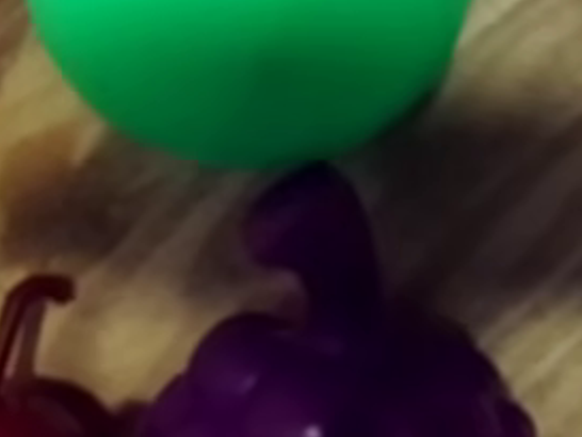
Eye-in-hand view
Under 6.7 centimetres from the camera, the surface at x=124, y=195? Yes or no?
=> No
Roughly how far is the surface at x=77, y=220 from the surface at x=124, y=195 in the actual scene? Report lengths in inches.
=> 0.5
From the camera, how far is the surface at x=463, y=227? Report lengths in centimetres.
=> 14.8
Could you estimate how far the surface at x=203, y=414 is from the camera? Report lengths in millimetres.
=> 112
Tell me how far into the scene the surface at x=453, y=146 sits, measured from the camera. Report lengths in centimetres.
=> 14.6
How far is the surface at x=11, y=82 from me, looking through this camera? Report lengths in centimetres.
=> 16.2
